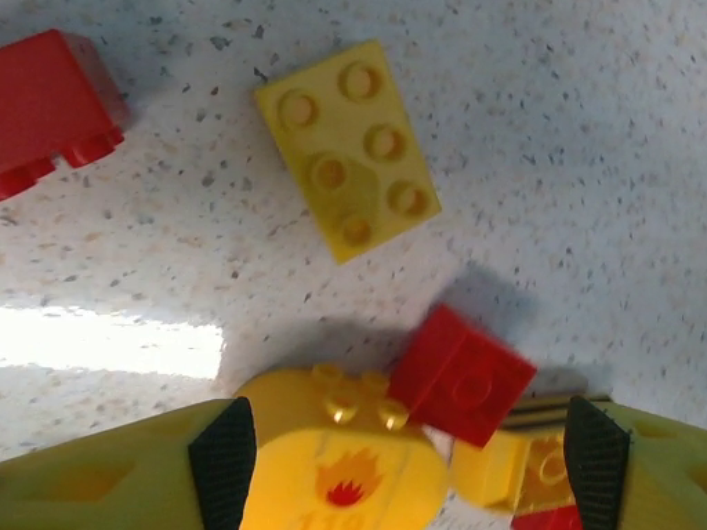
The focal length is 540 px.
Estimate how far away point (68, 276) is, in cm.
13.4
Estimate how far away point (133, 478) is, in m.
0.06
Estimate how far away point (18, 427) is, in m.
0.14
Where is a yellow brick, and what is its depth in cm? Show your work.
Pixel: (337, 120)
Opposite edges: (314, 65), (390, 239)
Apparent size = sqrt((390 - 314)^2 + (239 - 65)^2) = 190 px
Real size: about 4.7 cm
Distance = focal length * real size / apparent size = 540 * 4.7 / 190 = 13.4 cm
